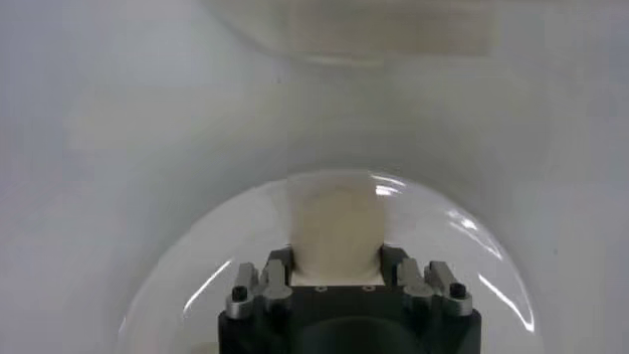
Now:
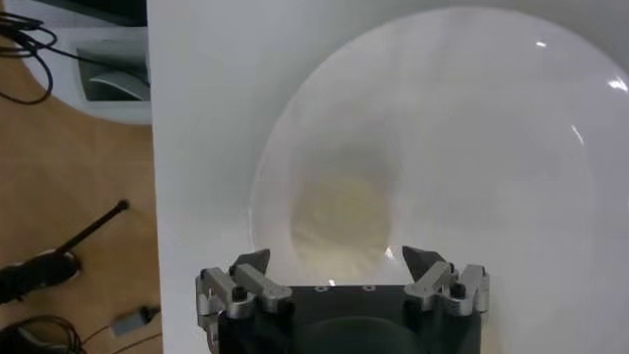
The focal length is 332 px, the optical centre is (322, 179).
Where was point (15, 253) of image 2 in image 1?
out of view
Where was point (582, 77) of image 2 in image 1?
[440, 220]
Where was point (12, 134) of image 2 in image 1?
out of view
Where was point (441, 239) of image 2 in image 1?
out of view
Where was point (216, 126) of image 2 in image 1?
[69, 307]
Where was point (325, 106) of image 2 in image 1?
[187, 279]
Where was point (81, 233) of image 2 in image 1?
out of view
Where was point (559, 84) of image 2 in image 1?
[422, 227]
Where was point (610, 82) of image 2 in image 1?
[465, 223]
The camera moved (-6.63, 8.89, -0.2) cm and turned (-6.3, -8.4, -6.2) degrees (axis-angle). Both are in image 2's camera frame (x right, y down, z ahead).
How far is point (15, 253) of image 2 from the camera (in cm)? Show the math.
Match in image 1: out of view, so can't triangulate
Estimated depth ≈ 110.0 cm
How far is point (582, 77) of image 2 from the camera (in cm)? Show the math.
Match in image 1: (440, 220)
Lens distortion: small
Corrected for the turn = (440, 220) rotated by (6.3, 8.4, 6.2) degrees = (493, 201)
Shift in y = 201 - 77 = 124 px
Pixels from centre = 201 - 179 = 22 px
Depth = (focal length * move down - pixels from centre * move ahead) / shift = (332 * 8.89 - 22 * (-0.2)) / 124 = (2951.48 - (-4.4)) / 124 = 2955.88 / 124 = 23.8 cm
